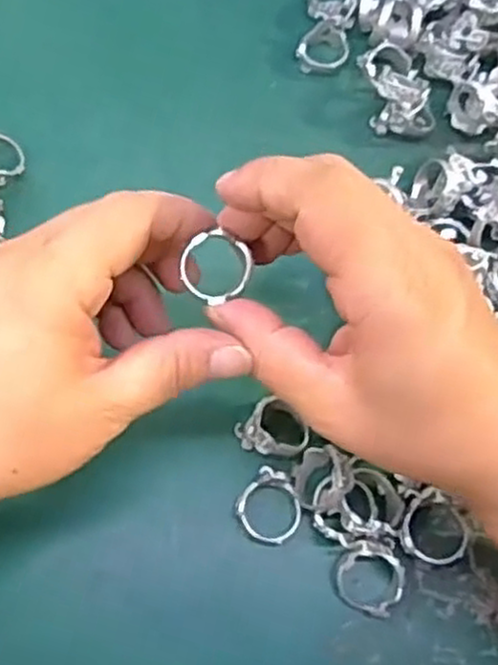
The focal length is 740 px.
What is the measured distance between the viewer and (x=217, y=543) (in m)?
0.304

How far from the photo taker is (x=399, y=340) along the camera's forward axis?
0.701 ft

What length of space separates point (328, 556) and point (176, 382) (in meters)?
0.113

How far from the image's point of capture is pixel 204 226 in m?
0.250

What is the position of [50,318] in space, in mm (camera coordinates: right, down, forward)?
(-59, -4, 210)

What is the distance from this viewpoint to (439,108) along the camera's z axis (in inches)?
14.64

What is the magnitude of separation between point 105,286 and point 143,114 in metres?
0.181

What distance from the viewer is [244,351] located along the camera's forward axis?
0.794ft

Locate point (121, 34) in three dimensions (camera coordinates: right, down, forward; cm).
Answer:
(-7.0, -16.3, 38.8)

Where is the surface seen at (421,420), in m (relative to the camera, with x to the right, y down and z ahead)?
(0.049, 0.025, 0.224)

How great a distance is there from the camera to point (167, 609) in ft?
0.973

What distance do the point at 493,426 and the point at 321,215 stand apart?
0.079 meters

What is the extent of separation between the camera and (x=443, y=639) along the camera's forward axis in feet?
0.973

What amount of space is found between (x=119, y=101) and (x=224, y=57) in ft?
0.198

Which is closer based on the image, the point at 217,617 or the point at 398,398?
the point at 398,398

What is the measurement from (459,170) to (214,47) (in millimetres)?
145

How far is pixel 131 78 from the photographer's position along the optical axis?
1.247 ft

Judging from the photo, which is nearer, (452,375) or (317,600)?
(452,375)

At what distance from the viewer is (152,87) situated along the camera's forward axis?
1.242ft

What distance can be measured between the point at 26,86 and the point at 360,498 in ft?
0.868
